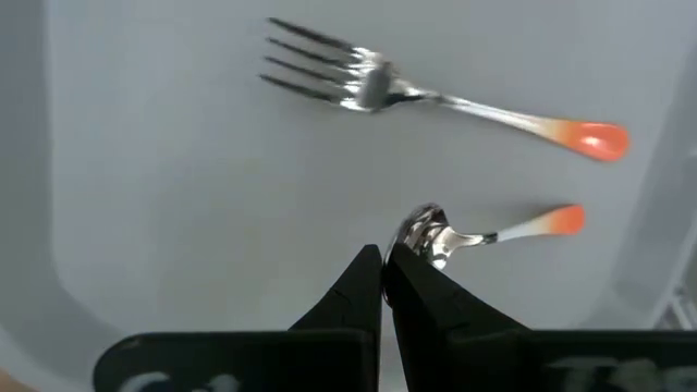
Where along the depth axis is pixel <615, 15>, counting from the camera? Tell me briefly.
Maybe 0.183 m.
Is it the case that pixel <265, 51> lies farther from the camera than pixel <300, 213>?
No.
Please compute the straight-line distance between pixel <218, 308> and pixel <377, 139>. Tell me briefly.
I get 0.113 m.
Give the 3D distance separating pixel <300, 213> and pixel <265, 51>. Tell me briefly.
Best guess: 0.073 m.
